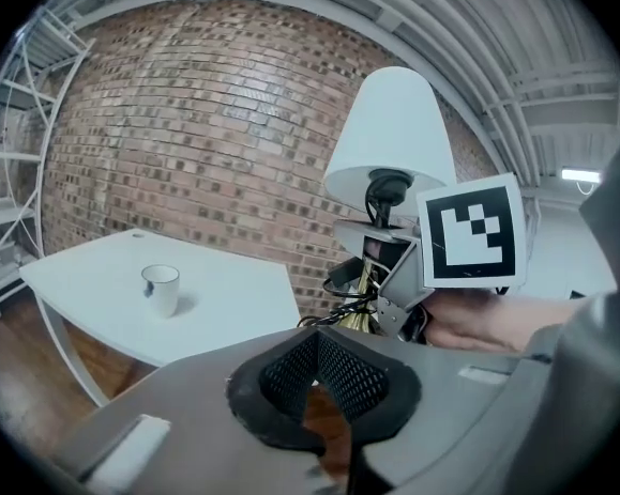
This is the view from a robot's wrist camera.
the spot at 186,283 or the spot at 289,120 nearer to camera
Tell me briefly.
the spot at 186,283
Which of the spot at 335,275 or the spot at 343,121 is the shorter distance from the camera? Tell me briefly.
The spot at 335,275 sits closer.
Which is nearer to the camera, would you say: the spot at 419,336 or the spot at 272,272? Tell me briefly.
That's the spot at 419,336.
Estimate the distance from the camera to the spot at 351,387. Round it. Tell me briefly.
Close to 3 in.
